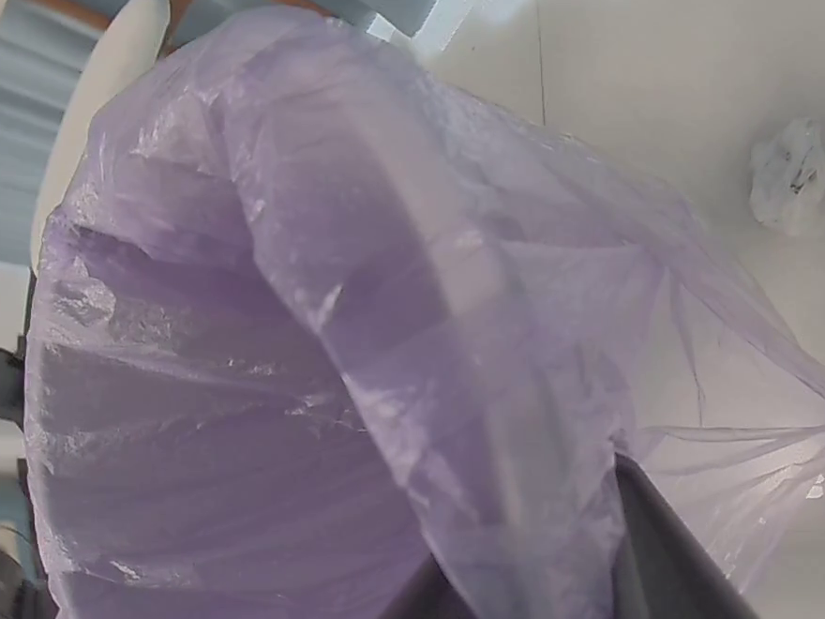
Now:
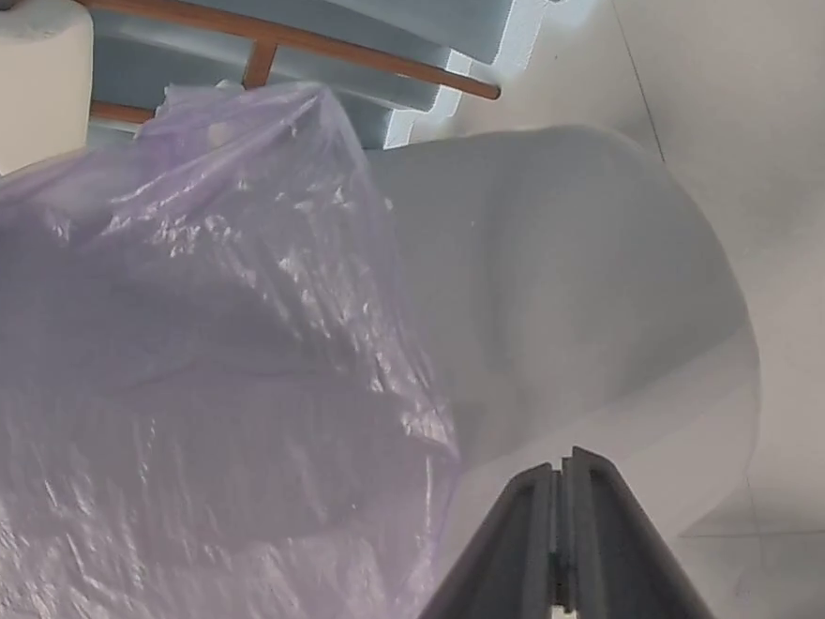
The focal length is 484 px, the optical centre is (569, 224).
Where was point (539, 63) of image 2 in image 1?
[457, 48]
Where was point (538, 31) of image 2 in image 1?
[463, 18]
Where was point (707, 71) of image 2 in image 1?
[604, 95]
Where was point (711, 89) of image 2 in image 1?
[603, 112]
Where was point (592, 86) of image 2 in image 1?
[498, 83]
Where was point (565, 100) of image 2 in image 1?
[471, 90]
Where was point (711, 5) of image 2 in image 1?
[624, 37]
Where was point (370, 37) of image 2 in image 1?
out of view
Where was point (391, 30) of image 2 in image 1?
out of view
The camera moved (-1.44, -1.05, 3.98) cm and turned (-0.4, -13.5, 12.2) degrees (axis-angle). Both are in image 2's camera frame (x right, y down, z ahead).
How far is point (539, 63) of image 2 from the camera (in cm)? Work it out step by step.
Same point in image 1: (457, 48)
Lens distortion: small
Without the rotation = (457, 48) rotated by (0.4, 13.5, -12.2) degrees = (538, 65)
Parallax in y = 65 - 63 = 2 px, too small to triangulate
Depth by eye ≈ 76.5 cm
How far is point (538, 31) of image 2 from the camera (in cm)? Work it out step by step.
Same point in image 1: (463, 18)
Lens distortion: too large to triangulate
Depth by eye ≈ 77.7 cm
